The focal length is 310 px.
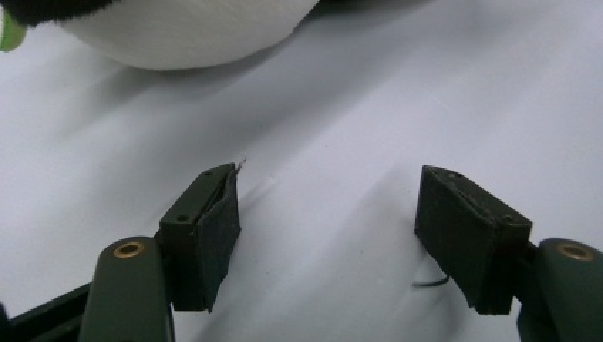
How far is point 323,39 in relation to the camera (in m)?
0.182

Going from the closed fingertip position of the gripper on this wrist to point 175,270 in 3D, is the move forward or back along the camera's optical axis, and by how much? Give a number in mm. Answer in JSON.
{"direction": "back", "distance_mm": 45}

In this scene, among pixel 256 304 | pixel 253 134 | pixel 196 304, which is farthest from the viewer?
pixel 253 134

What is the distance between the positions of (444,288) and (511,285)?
1.93 inches

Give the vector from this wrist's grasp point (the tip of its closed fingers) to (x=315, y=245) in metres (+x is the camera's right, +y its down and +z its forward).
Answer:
(-0.004, 0.022, 0.011)

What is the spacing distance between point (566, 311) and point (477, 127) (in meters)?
0.114

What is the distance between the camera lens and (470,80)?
163 millimetres

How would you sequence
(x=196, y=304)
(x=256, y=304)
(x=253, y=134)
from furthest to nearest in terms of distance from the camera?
(x=253, y=134) > (x=256, y=304) > (x=196, y=304)

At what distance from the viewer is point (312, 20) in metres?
0.190

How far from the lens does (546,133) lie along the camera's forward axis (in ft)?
0.477

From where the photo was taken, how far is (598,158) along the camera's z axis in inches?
5.43

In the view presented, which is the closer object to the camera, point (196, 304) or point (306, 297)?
point (196, 304)

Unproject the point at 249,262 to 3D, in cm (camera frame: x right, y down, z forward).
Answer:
(-2.1, 3.6, 12.1)

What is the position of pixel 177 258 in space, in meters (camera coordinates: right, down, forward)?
(-0.028, 0.019, 0.069)

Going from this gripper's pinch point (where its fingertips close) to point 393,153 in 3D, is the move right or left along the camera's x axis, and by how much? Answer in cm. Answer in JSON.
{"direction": "right", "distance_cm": 3.3}

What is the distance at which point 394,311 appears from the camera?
4.43 inches

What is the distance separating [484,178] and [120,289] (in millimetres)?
140

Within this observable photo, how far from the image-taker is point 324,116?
155mm

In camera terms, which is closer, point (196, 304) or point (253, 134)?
point (196, 304)

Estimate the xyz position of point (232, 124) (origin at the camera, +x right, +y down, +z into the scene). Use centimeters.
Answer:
(-3.4, -2.3, 15.4)

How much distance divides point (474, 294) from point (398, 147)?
3.23 inches

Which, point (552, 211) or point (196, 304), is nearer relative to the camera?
point (196, 304)

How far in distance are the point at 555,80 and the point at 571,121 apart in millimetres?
27

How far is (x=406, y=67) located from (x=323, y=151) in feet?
0.232

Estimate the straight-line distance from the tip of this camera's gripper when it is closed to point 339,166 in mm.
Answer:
30

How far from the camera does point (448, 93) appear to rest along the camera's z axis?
0.523ft

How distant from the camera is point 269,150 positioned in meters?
0.146
